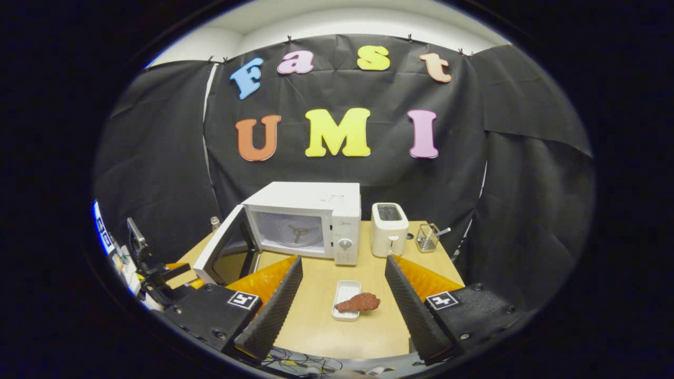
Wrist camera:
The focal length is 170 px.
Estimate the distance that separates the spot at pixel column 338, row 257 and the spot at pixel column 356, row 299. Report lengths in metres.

0.223 metres

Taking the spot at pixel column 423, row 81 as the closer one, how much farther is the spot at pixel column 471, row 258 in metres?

0.183 metres

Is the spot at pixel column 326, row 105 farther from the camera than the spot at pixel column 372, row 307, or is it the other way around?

The spot at pixel column 326, row 105

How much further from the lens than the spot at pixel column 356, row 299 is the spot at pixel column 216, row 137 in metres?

0.558 metres

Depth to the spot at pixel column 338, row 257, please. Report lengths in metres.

0.563 metres

